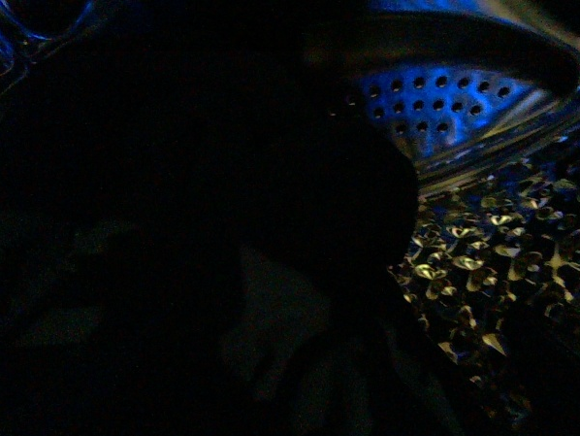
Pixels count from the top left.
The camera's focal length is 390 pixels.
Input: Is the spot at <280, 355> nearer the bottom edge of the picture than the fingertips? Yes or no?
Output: Yes
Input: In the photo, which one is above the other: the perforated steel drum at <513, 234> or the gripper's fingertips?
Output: The perforated steel drum at <513, 234>
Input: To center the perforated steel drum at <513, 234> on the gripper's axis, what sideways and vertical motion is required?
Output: Right 5.9 inches, down 3.1 inches
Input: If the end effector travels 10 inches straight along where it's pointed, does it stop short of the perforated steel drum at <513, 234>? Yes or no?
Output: No
